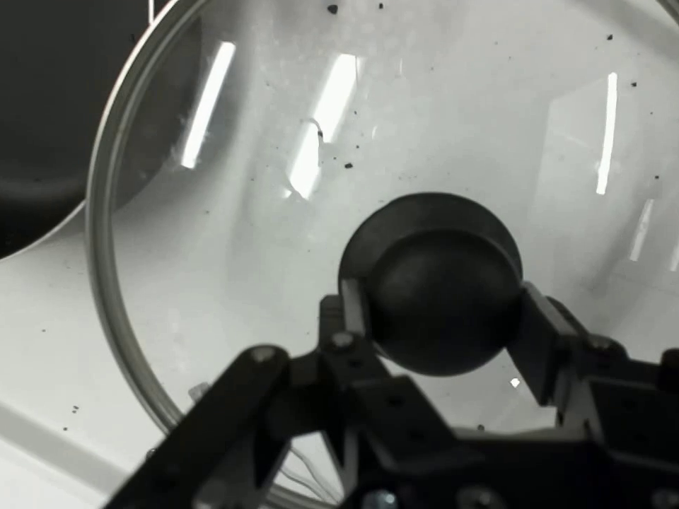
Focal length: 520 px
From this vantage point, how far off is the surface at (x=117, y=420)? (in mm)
377 mm
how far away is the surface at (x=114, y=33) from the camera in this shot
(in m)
0.306 m
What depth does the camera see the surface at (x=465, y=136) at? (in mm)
318 mm
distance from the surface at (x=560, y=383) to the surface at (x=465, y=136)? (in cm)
21.3 cm
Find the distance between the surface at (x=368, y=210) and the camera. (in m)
0.331 m
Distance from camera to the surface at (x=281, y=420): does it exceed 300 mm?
No
